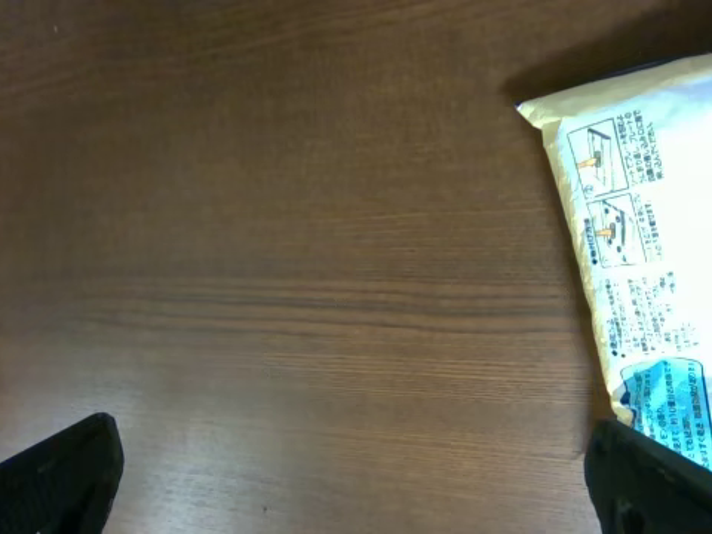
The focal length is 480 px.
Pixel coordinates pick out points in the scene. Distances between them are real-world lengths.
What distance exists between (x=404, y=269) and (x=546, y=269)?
0.078 metres

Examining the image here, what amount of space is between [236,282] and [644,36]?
26.6 centimetres

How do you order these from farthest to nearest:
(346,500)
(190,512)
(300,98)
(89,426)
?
(190,512) → (346,500) → (300,98) → (89,426)

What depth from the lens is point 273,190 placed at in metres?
0.303

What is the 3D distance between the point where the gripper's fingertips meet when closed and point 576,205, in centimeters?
17.8

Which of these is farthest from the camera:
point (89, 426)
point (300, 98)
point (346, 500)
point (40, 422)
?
point (40, 422)

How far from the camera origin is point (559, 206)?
0.254 meters

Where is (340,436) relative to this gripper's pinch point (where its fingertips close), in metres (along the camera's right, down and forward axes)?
(-0.009, 0.076, 0.218)

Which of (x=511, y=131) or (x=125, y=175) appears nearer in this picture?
(x=511, y=131)

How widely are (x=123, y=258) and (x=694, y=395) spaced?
351mm

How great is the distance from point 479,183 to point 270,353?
17.1 cm

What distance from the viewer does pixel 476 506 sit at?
29.2 centimetres

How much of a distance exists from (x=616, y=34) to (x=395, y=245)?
154 mm

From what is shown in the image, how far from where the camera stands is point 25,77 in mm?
351

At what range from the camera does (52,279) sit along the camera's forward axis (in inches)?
14.58

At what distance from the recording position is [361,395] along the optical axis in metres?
0.305

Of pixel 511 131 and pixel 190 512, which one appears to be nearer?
pixel 511 131

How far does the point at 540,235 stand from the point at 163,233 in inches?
9.61

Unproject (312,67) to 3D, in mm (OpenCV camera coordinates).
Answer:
(-26, -118, 283)

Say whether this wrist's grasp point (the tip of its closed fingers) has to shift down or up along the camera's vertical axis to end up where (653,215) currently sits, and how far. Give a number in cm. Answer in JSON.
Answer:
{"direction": "up", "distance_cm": 5.7}

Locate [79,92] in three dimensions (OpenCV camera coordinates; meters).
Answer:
(-0.197, -0.124, 0.338)

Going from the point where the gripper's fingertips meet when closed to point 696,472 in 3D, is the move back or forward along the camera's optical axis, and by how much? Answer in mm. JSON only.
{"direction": "back", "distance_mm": 25}

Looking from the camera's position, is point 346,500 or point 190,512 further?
point 190,512

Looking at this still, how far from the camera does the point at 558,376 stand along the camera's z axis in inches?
10.50

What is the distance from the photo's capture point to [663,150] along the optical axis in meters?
0.207

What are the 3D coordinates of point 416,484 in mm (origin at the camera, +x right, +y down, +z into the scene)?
(38, 136, 302)

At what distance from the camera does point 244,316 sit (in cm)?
32.2
